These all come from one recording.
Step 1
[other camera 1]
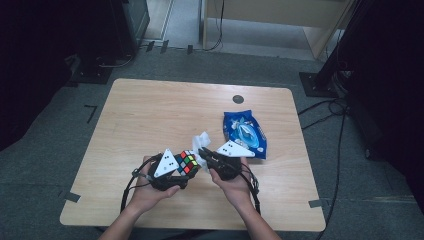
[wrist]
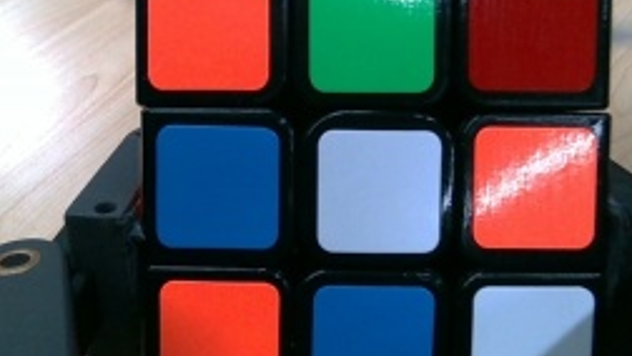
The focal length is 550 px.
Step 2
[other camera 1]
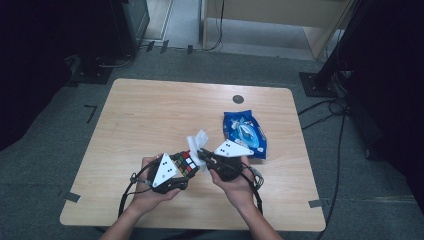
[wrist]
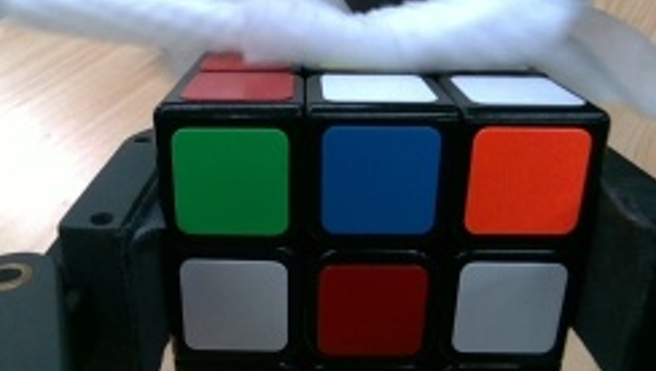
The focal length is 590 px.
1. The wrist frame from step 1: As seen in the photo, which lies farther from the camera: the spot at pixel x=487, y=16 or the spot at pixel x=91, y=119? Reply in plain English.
The spot at pixel x=91, y=119 is farther.
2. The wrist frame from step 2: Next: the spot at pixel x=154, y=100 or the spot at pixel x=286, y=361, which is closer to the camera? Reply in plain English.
The spot at pixel x=286, y=361 is in front.
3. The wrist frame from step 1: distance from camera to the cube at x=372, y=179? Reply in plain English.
Looks like 7.3 centimetres.
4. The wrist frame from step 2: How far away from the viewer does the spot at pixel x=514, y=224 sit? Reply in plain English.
Roughly 8.0 centimetres from the viewpoint.
